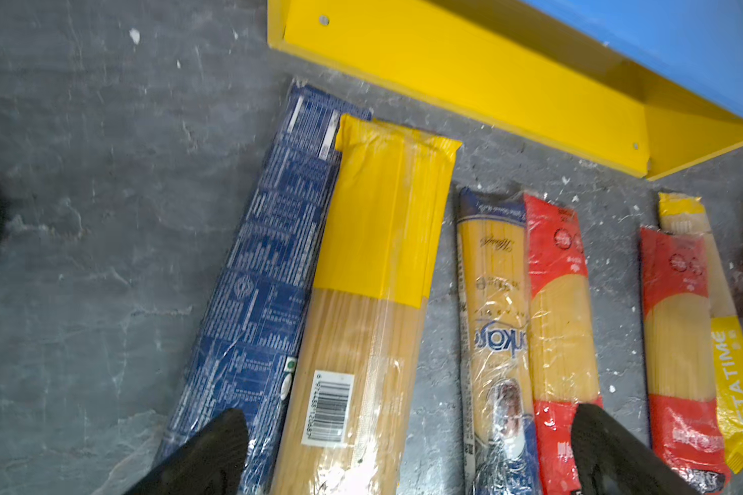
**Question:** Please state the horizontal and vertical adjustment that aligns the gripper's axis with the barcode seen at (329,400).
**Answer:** 48 mm to the left, 88 mm down

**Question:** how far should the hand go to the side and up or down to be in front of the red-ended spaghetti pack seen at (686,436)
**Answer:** 293 mm to the right, 252 mm down

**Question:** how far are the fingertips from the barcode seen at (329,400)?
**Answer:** 129 mm

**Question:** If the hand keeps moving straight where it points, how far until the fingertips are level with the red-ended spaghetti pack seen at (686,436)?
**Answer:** 166 mm

